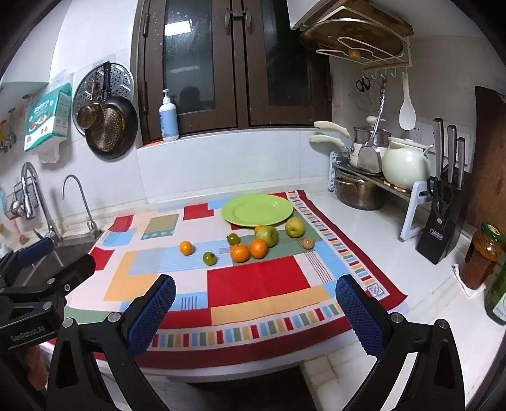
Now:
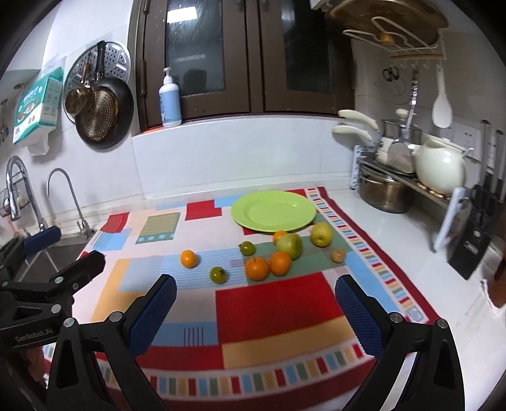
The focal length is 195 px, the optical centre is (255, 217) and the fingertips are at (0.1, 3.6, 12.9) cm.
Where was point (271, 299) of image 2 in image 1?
[251, 275]
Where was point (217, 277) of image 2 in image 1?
[208, 260]
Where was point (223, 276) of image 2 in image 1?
[213, 258]
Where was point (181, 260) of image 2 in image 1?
[180, 249]
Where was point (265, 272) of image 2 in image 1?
[246, 255]
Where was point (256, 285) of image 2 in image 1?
[239, 265]
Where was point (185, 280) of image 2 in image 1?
[183, 264]
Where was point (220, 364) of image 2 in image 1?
[209, 322]
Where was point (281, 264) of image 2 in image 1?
[258, 249]
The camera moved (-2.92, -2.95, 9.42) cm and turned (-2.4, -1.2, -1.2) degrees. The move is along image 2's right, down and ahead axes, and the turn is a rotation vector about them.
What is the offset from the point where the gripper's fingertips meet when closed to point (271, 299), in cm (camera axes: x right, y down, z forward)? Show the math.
In image 1: (251, 275)
Lens distortion: too large to triangulate
Estimated depth ≈ 28.7 cm
Right of the camera ≈ 2.5 cm
Down from the camera ≈ 12.8 cm
Offset = (right, down, depth) − fingertips = (2.5, 12.8, 28.7) − (0.1, 3.6, 12.9) = (2.4, 9.2, 15.8) cm
Between the fingers? no
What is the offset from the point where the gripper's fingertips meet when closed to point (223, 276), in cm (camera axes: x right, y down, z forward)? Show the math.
In image 1: (213, 258)
Lens distortion: small
Corrected for the turn = (213, 258) rotated by (2.4, 1.2, 1.2) degrees = (217, 249)
Parallax in y = 249 − 276 = -27 px
Pixels from centre = 249 − 217 = 32 px
Depth = (focal length × move down − pixels from centre × move ahead) / parallax = (195 × (-2.95) − 32 × 9.42) / (-27) = (-575.25 − 301.44) / (-27) = -876.69 / (-27) = 32.5 cm
Right of the camera ≈ -5.6 cm
Down from the camera ≈ 10.2 cm
Offset = (right, down, depth) − fingertips = (-5.6, 10.2, 32.5) − (0.1, 3.6, 12.9) = (-5.7, 6.6, 19.6) cm
Between the fingers? no
